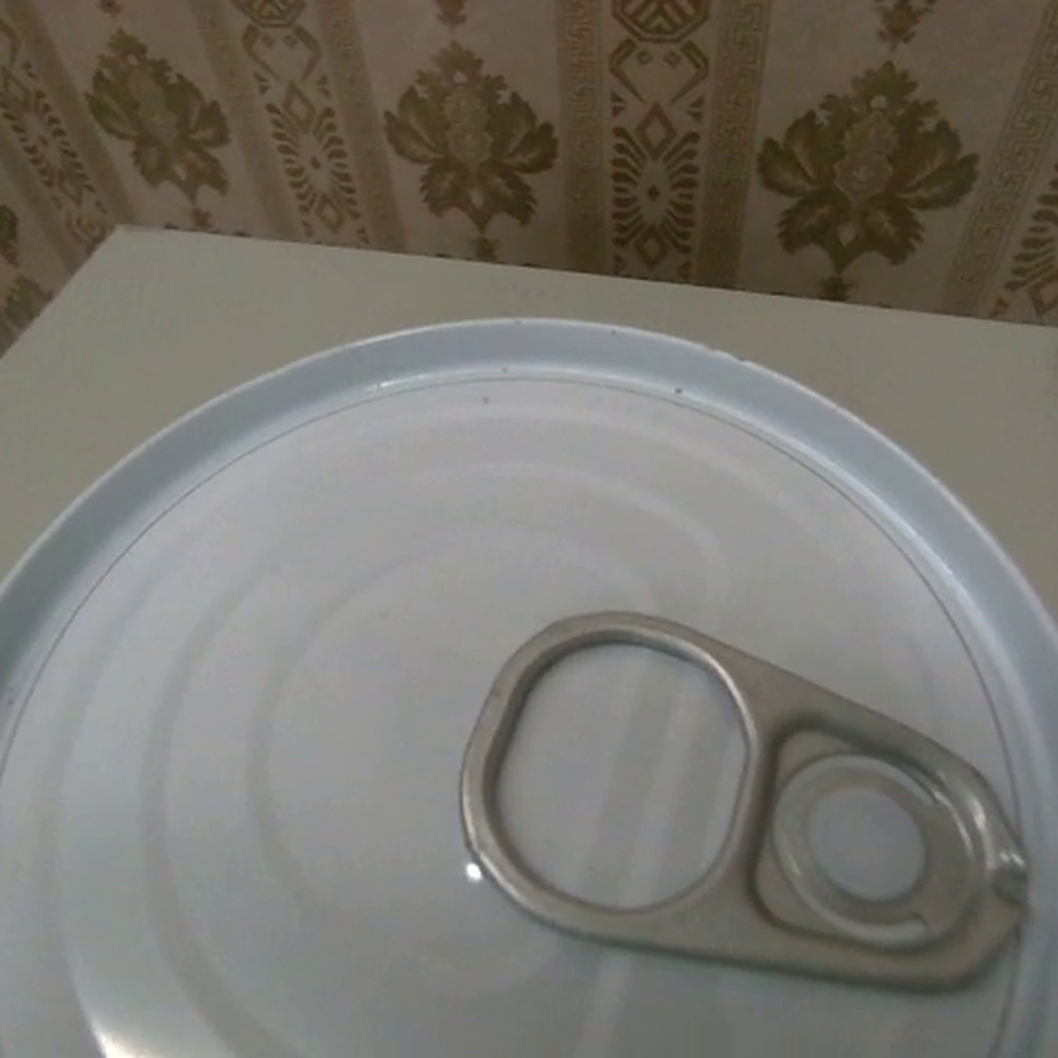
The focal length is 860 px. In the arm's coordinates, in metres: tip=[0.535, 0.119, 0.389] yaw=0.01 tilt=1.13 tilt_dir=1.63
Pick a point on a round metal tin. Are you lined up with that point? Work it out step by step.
Round metal tin: at (113, 732)
Spot straight below the gripper: (521, 878)
Error right in the image ≈ -0.053 m
Error up in the image ≈ 0.020 m
Image right, in the arm's axes = (cos(yaw), sin(yaw)) = (cos(0.01), sin(0.01)) = (1.000, 0.010)
Image up, in the arm's axes = (-sin(yaw), cos(yaw)) = (-0.010, 1.000)
Move = error right · image right + error up · image up = -0.053 · (1.000, 0.010) + 0.020 · (-0.010, 1.000) = (-0.053, 0.019) m
Goal = tip + move = (0.535, 0.119) + (-0.053, 0.019) = (0.482, 0.138) m
Distance to move = √((-0.053)² + 0.019²) = 0.056 m
Lined up (within 0.02 m)? 0.056 ≥ 0.02, so no
